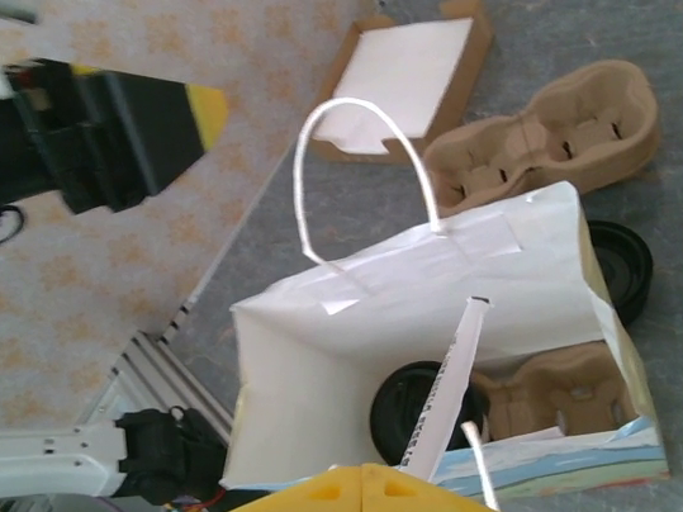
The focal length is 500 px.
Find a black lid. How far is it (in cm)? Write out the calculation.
Pixel: (624, 254)
Edge pixels: (612, 222), (642, 310)
Span in pixels = √((642 − 612)² + (310 − 222)²) = 93 px
Physical span ≈ 7.8 cm
Depth = focal length × physical span ÷ span in pixels = 500 × 7.8 ÷ 93 = 41.9 cm
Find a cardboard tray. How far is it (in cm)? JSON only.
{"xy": [449, 114], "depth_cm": 59.5}
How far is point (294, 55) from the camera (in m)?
0.811
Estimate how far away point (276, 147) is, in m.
0.861
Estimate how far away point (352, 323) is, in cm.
34.8
